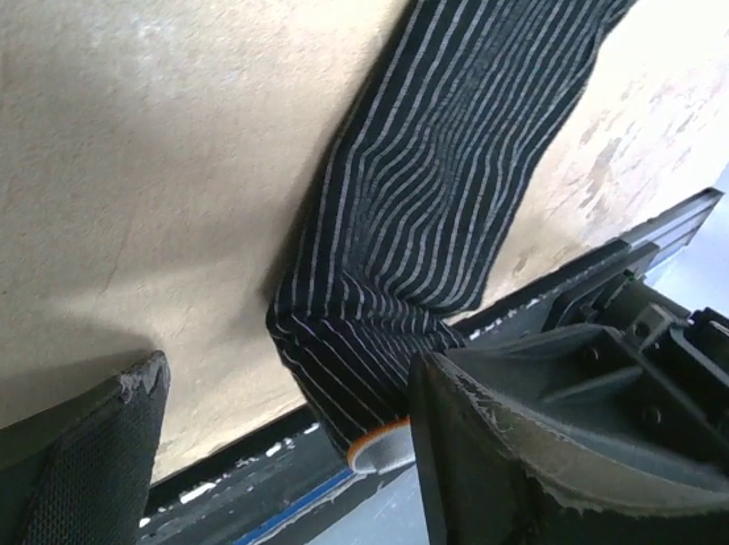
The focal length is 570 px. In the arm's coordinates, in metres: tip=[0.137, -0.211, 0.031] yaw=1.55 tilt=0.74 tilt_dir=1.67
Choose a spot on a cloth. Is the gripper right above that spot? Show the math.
Cloth: at (475, 86)
Going straight down, the gripper lands at: (238, 307)
Gap right in the picture ≈ 0.085 m
Gap up in the picture ≈ 0.044 m
Picture right, in the arm's axes = (cos(yaw), sin(yaw)) = (cos(1.55), sin(1.55)) = (0.021, 1.000)
Picture up, in the arm's axes = (-sin(yaw), cos(yaw)) = (-1.000, 0.021)
Move = gap right * picture right + gap up * picture up = 0.085 * (0.021, 1.000) + 0.044 * (-1.000, 0.021) = (-0.042, 0.086) m
Goal = tip + move = (0.137, -0.211) + (-0.042, 0.086) = (0.095, -0.125) m
Length of the move = sqrt((-0.042)^2 + 0.086^2) = 0.096 m
Lined up (within 0.02 m)? 0.096 >= 0.02, so no
